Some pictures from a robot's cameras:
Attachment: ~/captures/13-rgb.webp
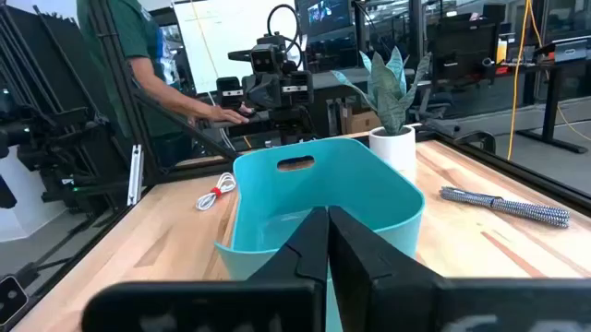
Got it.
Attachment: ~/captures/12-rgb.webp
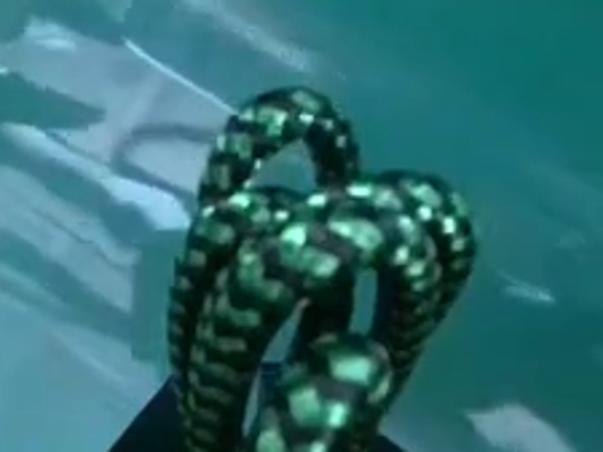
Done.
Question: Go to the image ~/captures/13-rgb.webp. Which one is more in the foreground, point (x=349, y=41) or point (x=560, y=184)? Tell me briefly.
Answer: Point (x=560, y=184), I think.

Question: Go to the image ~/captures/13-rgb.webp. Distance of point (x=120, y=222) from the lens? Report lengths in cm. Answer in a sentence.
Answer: Its depth is about 57.8 cm.

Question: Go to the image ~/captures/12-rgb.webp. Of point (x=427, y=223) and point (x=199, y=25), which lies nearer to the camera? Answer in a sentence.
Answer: Point (x=427, y=223) is the nearer one.

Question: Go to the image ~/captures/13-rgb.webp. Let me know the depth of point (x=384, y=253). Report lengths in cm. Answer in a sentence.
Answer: It's about 6.9 cm away.

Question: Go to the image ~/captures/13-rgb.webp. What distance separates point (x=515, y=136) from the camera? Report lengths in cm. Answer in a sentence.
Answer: Point (x=515, y=136) sits about 312.7 cm away.

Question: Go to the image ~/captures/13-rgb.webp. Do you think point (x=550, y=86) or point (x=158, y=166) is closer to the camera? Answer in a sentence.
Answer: Point (x=158, y=166) is nearer.

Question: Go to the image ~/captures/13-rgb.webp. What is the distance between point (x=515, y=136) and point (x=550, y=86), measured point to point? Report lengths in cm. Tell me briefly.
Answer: Just about 55.8 cm.

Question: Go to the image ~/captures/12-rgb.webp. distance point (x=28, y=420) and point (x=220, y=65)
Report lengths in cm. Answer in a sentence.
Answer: It comes to 7.6 cm.

